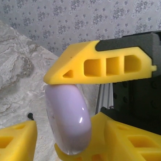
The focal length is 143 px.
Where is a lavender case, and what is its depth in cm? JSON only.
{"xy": [68, 121], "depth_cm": 7.0}
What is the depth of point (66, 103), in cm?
7.4
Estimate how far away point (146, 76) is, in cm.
8.4
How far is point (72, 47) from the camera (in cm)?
9.5
